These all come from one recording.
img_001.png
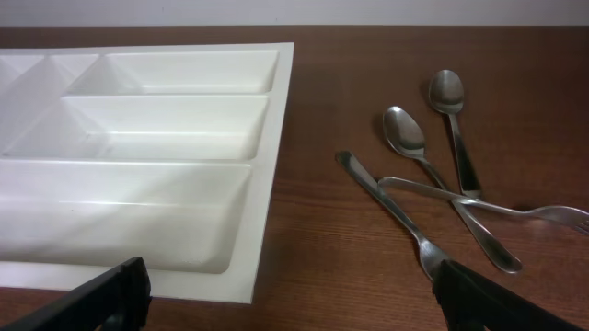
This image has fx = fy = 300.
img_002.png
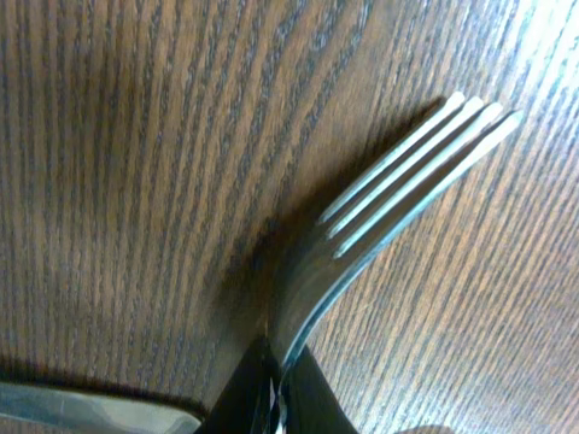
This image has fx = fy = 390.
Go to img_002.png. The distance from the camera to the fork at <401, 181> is 8.1 cm.
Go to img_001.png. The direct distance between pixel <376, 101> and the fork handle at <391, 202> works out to 15.9 cm.
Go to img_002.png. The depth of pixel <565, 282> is 8.8 cm.
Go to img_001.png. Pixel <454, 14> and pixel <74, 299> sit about 63.4 cm from each other.
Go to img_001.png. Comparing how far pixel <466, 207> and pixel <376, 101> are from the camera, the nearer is pixel <466, 207>.
